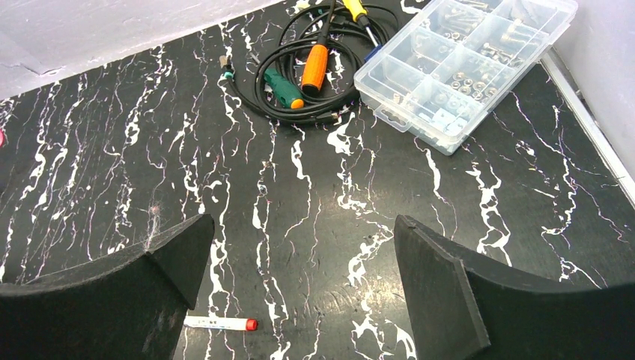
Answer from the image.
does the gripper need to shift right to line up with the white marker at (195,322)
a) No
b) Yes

a) No

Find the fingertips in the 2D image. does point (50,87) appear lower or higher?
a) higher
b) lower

a) higher

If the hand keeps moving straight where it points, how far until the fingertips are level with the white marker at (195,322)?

20 mm

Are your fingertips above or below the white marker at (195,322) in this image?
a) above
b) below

a) above

